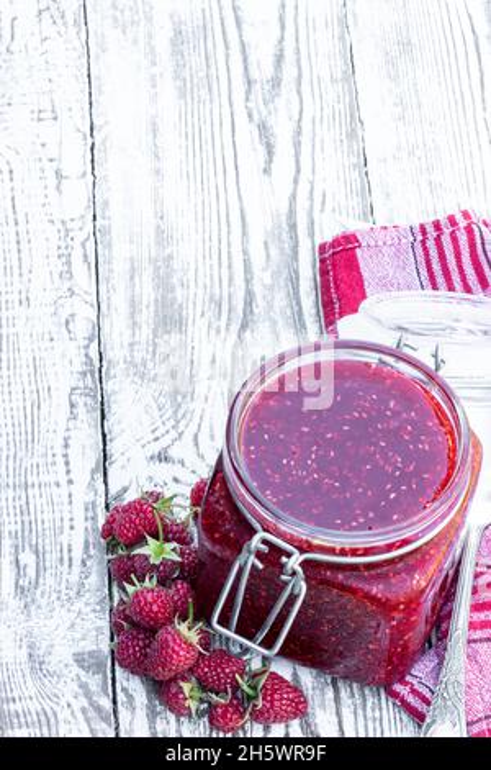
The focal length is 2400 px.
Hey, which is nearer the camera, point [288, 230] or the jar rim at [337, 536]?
jar rim at [337, 536]
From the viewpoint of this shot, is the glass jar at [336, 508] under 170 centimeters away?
yes
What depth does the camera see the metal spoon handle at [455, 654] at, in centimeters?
101.5
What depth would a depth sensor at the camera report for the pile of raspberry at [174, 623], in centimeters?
99.9
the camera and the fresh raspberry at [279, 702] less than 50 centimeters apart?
no
